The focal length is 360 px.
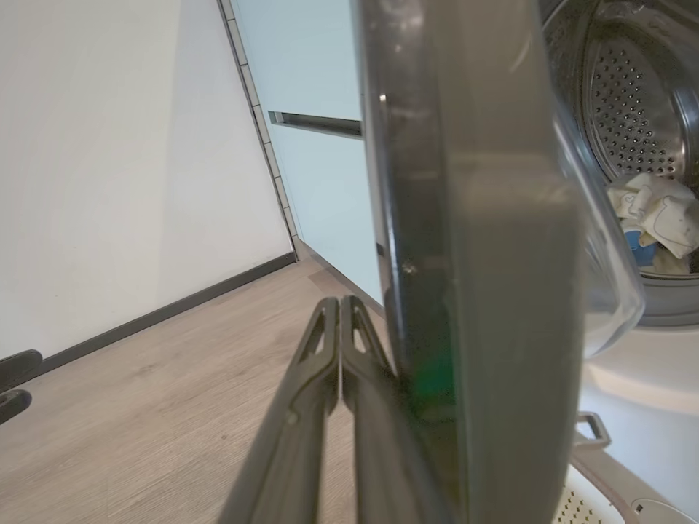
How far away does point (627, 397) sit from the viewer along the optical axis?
34.1 centimetres

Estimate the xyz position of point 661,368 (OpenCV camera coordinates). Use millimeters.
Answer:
(272, 93, 309)

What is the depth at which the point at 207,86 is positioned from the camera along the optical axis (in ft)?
2.99

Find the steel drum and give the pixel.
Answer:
[644,109]

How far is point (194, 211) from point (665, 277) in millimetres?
1068

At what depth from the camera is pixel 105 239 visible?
3.164 ft

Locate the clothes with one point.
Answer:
[661,215]

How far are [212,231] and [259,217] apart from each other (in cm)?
15.0

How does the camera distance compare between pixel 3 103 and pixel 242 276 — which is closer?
pixel 3 103

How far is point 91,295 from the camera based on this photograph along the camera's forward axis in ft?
3.28

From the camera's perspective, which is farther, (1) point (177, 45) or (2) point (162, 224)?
(2) point (162, 224)

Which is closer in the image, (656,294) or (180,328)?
(656,294)

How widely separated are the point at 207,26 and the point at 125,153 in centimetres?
38.3

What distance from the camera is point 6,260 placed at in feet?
2.78

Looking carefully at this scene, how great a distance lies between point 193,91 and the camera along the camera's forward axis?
2.999ft

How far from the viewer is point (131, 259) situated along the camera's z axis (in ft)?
3.34

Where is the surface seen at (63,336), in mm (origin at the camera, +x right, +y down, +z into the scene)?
(-825, 216, 999)

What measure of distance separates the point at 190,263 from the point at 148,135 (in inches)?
15.32

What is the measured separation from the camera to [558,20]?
0.26m
